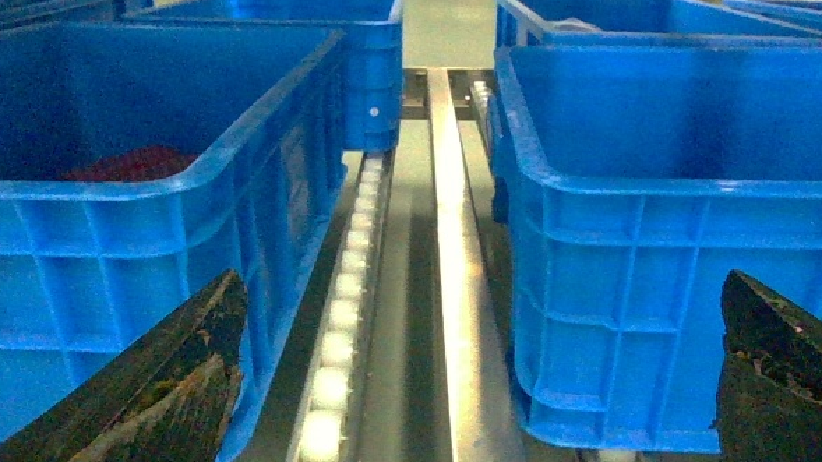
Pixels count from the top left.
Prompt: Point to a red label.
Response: Red label not visible.

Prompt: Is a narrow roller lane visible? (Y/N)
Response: Y.

